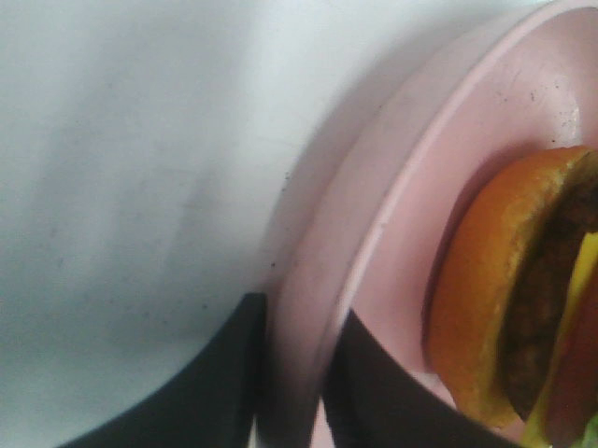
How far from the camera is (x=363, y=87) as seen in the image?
0.400 feet

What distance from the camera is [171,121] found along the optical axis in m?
0.093

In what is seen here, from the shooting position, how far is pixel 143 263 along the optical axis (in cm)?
9.7

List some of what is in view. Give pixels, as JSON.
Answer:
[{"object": "pink plate", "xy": [374, 243]}]

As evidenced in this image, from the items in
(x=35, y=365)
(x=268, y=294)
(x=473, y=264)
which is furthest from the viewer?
(x=473, y=264)

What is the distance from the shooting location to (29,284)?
3.36 inches

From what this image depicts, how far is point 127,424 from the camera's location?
6.3 centimetres

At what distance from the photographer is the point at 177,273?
10.3 centimetres

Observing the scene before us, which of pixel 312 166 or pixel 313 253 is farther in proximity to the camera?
pixel 312 166

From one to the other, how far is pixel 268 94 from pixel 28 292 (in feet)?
0.203

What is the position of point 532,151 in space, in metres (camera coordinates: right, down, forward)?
(0.080, -0.019, 0.161)

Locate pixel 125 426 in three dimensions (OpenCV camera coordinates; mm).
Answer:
(-23, 29, 62)

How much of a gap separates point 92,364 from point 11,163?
0.141 feet

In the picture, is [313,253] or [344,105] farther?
[344,105]

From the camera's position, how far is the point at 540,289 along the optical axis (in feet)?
0.427

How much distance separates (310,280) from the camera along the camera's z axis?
9.1 centimetres

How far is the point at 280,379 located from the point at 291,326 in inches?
0.43

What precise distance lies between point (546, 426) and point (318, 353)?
0.086 metres
